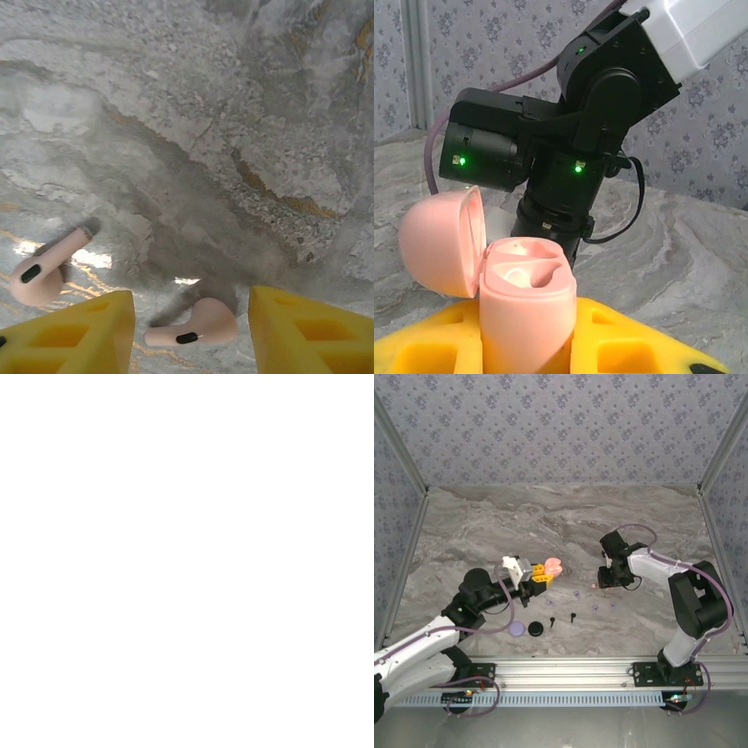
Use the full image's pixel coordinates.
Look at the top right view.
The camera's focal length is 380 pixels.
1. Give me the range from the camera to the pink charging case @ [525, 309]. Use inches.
2.7
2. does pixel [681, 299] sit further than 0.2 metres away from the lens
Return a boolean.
True
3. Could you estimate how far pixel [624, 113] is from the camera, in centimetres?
23.6
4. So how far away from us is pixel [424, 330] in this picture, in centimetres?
7.1
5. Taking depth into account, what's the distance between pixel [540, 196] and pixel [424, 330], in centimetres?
19.9
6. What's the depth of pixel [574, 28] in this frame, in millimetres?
718
